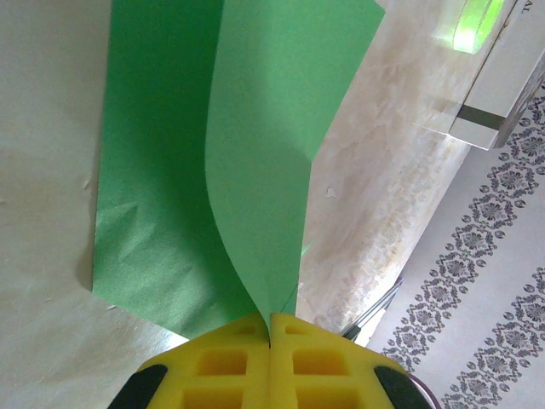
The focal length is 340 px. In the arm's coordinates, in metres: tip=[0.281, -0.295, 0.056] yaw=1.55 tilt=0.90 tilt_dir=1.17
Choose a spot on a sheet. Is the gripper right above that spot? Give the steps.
Sheet: pixel (255, 128)
Going straight down, the gripper lands at: (180, 256)
Error right in the image ~ 0.037 m
Error up in the image ~ 0.033 m
Image right, in the arm's axes = (cos(yaw), sin(yaw)) = (cos(1.55), sin(1.55)) = (0.021, 1.000)
Image up, in the arm's axes = (-sin(yaw), cos(yaw)) = (-1.000, 0.021)
Move = error right * image right + error up * image up = 0.037 * (0.021, 1.000) + 0.033 * (-1.000, 0.021) = (-0.032, 0.038) m
New position = tip + move = (0.281, -0.295) + (-0.032, 0.038) = (0.249, -0.257) m
Distance to move = sqrt((-0.032)**2 + 0.038**2) = 0.050 m
Lined up (within 0.02 m)? 0.050 >= 0.02, so no
